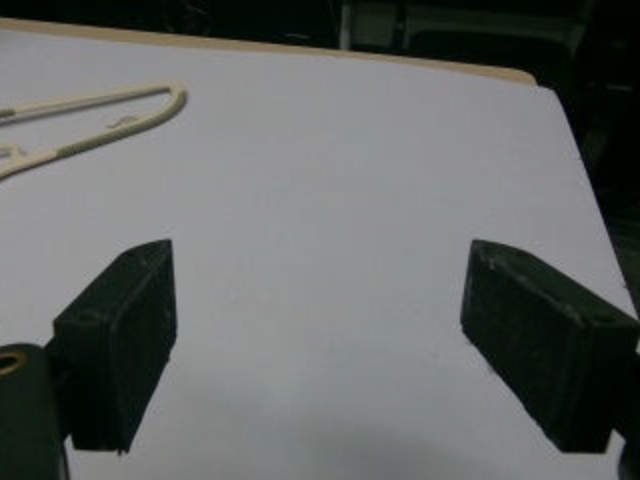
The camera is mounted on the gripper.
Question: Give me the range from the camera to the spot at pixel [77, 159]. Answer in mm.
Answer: 289

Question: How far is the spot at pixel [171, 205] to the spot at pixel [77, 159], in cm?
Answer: 9.4

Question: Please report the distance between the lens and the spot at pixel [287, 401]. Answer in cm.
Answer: 16.9

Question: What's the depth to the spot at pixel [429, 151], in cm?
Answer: 31.6

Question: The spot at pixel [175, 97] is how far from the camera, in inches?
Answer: 13.9

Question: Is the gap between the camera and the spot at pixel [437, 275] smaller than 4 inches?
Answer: No.

